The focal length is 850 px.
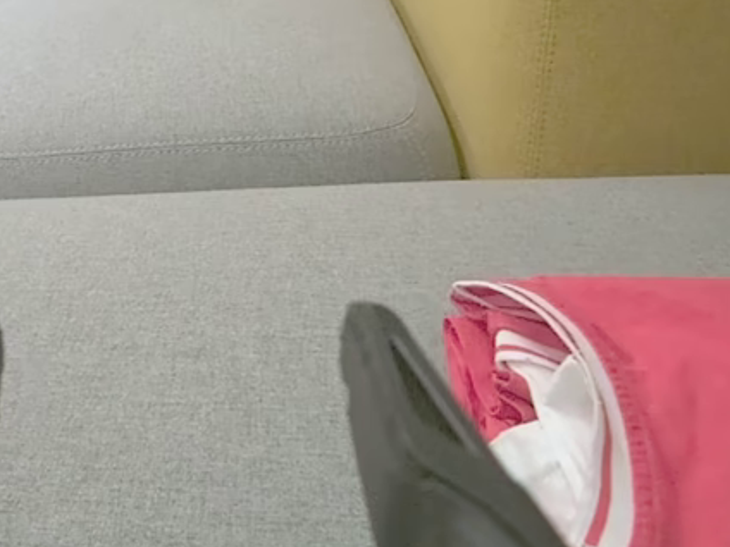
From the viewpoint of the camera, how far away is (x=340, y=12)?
875 mm

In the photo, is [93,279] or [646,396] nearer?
[646,396]

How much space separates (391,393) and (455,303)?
0.30 metres

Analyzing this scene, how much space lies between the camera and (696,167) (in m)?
0.65

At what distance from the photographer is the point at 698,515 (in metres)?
0.27

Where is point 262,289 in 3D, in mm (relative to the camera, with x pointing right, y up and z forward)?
(-48, -8, 396)

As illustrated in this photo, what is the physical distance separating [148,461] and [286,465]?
50 mm

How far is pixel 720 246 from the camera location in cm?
45.2

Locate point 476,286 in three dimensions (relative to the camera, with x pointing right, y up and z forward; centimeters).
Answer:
(4.0, -0.5, 34.4)

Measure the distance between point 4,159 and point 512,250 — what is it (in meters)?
0.42

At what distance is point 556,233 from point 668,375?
0.16 m

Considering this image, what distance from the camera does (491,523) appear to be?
8.0cm

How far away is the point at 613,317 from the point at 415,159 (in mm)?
385

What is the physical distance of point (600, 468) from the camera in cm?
27.4

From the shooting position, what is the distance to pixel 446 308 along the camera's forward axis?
0.39m

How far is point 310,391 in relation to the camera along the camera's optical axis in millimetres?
336

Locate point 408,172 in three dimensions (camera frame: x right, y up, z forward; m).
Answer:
(0.032, 0.080, 0.701)

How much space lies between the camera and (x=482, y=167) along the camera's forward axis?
71.7 cm

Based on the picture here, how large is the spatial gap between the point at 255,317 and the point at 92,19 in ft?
1.92

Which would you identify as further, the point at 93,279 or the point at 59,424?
the point at 93,279
